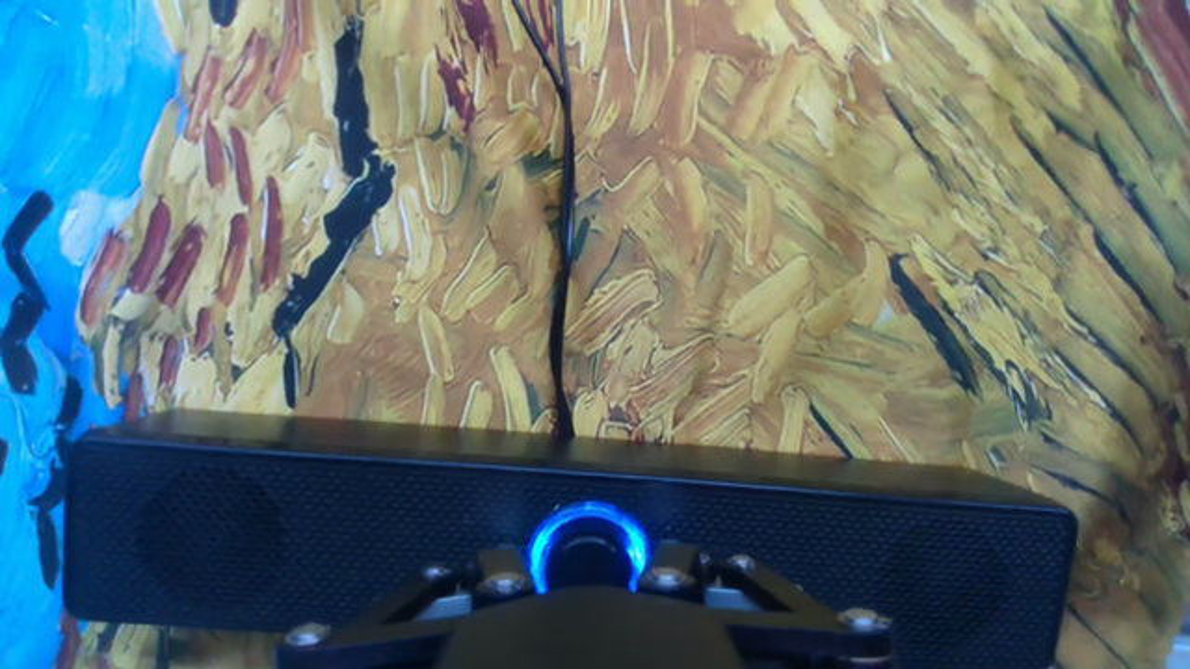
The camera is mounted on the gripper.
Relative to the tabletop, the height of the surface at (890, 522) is 5.5 cm.
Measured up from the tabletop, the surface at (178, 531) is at 5.6 cm.
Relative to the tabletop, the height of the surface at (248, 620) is 5.5 cm.
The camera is 31.1 cm above the tabletop.
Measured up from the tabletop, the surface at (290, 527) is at 5.6 cm.
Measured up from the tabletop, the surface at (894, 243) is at 0.0 cm.
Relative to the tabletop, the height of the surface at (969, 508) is 5.5 cm.
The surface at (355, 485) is 5.6 cm above the tabletop.
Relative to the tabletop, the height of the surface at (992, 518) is 5.5 cm.
